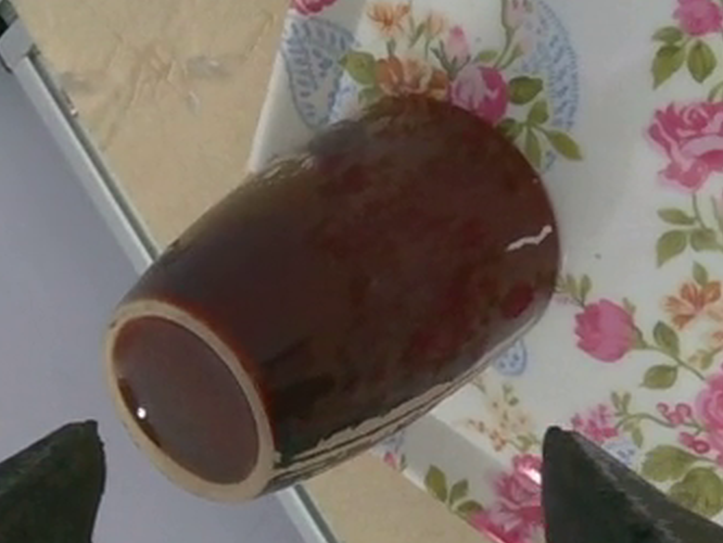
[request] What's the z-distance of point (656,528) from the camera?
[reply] 3.8 inches
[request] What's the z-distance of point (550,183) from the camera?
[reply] 8.0 inches
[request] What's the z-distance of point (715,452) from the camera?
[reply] 8.2 inches
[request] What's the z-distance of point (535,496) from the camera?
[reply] 9.6 inches
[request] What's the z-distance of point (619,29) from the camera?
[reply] 7.2 inches
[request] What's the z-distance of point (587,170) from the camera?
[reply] 7.8 inches
